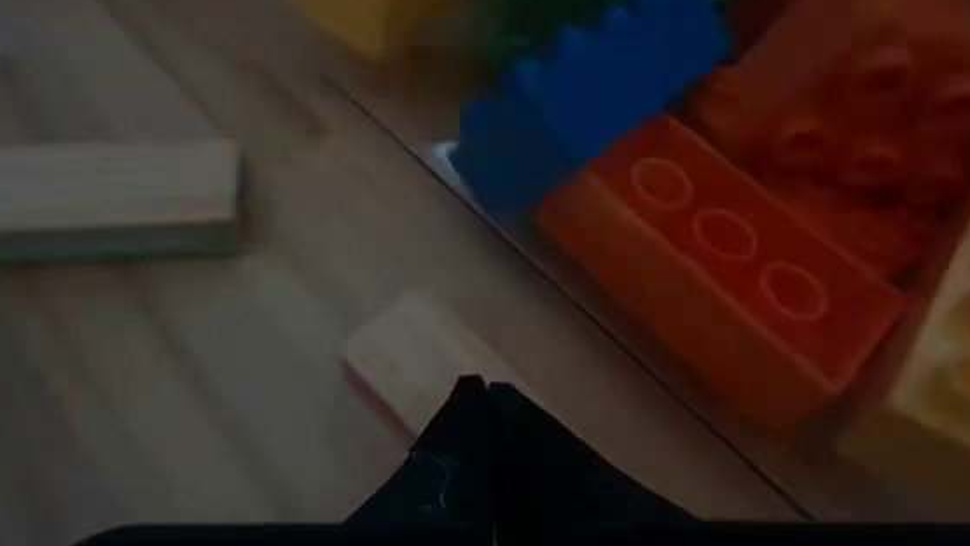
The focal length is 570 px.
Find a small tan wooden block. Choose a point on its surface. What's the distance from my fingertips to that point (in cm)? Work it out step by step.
Where the fingertips would meet: at (490, 402), depth ≈ 10.9 cm
Small tan wooden block: at (415, 349), depth ≈ 12.4 cm
Forward = object depth - fingertip depth = 12.4 - 10.9 = 1.5 cm
Right of the fingertips ≈ -1.5 cm
Down from the fingertips ≈ -0.9 cm
Distance = sqrt(forward^2 + right^2 + down^2) = sqrt(1.5^2 + (-1.5)^2 + (-0.9)^2) = 2.3 cm
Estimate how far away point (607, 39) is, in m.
0.12
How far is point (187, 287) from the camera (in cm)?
13.9
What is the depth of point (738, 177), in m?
0.12
